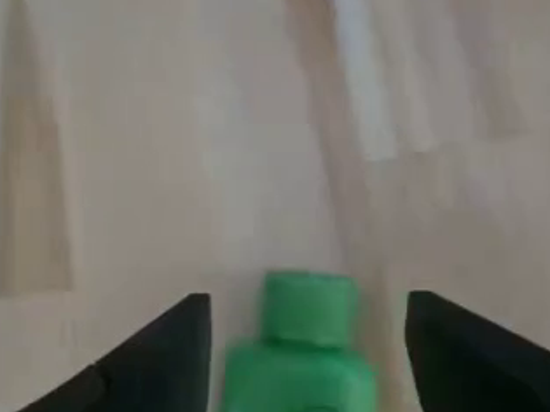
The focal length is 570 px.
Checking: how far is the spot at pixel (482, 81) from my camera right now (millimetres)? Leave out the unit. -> 145
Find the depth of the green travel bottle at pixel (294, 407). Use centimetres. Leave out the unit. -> 12.5
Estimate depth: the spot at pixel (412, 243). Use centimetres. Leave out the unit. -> 14.6
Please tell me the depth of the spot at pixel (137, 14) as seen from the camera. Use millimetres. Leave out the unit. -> 179
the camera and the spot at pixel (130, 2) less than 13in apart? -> Yes
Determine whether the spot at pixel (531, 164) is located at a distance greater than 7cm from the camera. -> Yes
